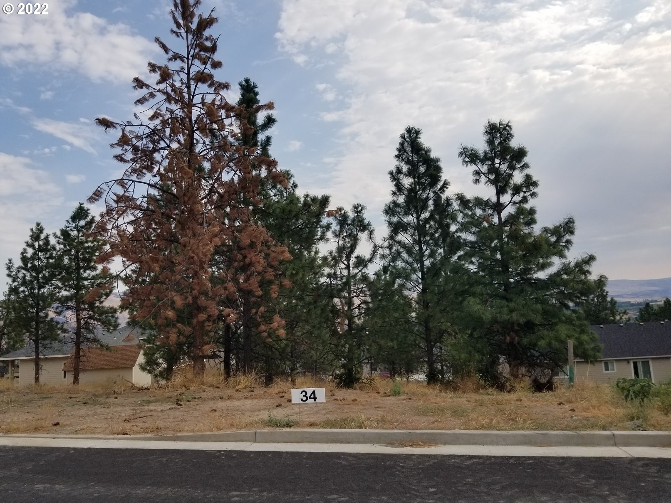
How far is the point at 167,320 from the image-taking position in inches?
751

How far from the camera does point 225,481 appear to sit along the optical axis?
19.5 feet

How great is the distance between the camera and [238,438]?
26.7 ft

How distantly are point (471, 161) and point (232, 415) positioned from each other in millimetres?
15734

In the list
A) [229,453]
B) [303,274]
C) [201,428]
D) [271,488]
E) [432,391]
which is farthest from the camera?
[303,274]

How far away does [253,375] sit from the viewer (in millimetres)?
15906

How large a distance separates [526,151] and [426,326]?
7821mm

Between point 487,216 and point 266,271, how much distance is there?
29.7 ft

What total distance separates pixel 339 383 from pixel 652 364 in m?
33.4

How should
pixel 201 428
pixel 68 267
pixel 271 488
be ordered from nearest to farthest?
pixel 271 488
pixel 201 428
pixel 68 267

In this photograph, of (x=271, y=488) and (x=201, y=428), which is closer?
(x=271, y=488)

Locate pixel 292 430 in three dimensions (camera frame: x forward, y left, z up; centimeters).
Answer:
(809, 63, -261)

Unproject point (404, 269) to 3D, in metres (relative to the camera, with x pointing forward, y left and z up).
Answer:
(21.73, -2.72, -0.71)

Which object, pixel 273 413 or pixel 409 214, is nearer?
pixel 273 413

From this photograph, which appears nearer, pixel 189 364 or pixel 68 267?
pixel 189 364

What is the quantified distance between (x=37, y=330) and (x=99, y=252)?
6869 millimetres

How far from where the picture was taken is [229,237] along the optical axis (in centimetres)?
1617

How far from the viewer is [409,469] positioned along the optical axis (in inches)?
245

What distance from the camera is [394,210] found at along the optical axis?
22422 millimetres

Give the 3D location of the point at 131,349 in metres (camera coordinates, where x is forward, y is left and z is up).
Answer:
(44.69, 16.43, -7.91)

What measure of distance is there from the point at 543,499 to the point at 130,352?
43748mm

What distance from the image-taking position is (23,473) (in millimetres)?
6562

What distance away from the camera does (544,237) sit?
19.7 meters
